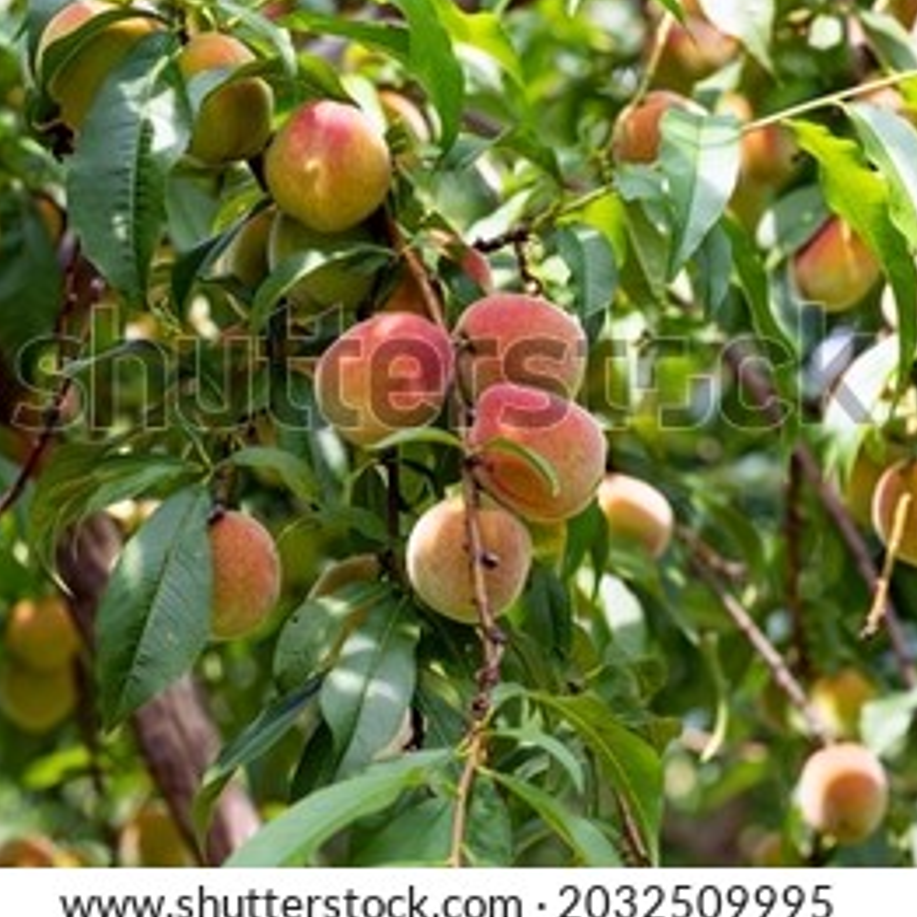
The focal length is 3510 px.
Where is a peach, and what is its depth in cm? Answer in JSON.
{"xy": [383, 376], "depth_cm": 138.2}
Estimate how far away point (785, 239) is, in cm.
179.9
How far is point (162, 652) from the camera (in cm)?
137.2
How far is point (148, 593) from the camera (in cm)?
138.1
